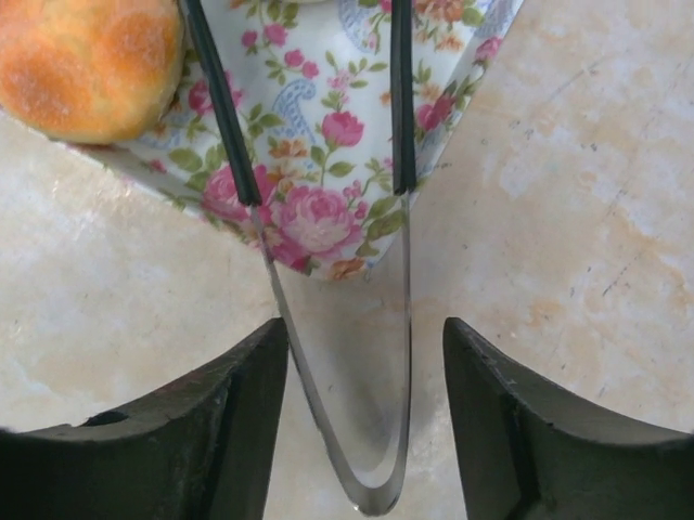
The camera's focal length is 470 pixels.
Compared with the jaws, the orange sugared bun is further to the left in the image.
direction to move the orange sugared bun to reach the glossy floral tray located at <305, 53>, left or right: right
